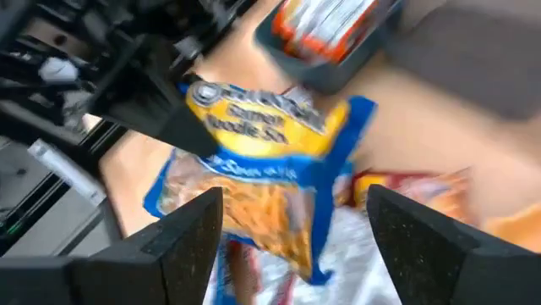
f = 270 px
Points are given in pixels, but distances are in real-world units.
Straight-line distance, the spot at pixel column 204, row 151 to the spot at pixel column 249, row 75: 0.35 m.
From the camera's viewpoint, the closer of the spot at pixel column 139, row 119 and the spot at pixel column 292, row 74 is the spot at pixel column 139, row 119.
Taking depth into account, the spot at pixel column 90, row 179 and the spot at pixel column 139, row 119 are 0.42 m apart.
Depth-wise, of the spot at pixel column 396, row 278 and the spot at pixel column 90, row 179, the nearer is the spot at pixel column 396, row 278.
The spot at pixel column 249, row 75 appears at a camera distance of 0.49 m.
